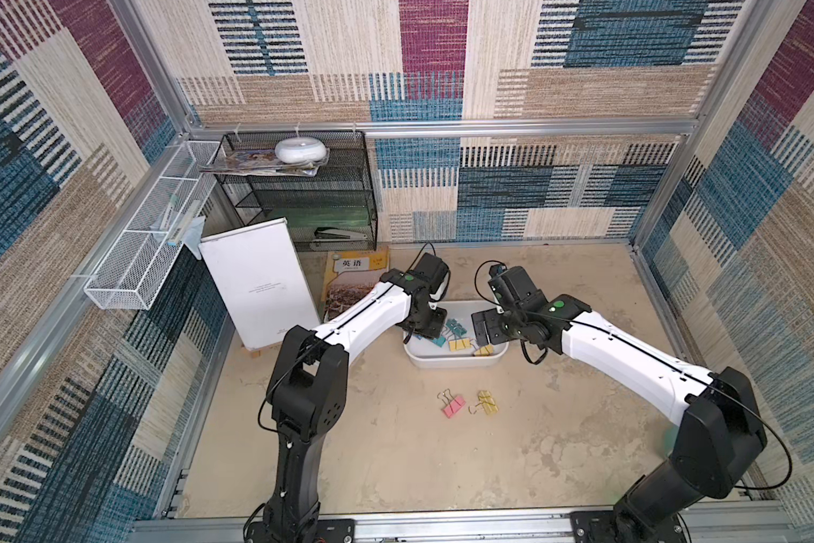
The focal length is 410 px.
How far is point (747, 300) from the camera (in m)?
0.85
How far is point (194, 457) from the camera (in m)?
0.85
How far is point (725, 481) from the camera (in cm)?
44.3
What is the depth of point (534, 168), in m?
1.08
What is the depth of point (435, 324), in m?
0.85
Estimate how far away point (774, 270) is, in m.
0.78
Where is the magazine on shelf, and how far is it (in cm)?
(265, 162), 91.7 cm
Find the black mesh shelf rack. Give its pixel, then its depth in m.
(331, 210), 1.115 m
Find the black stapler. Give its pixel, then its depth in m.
(325, 232), 1.124 m
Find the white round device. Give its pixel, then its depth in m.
(301, 151), 0.881 m
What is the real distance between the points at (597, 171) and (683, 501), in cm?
81.5
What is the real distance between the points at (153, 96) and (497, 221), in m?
0.89
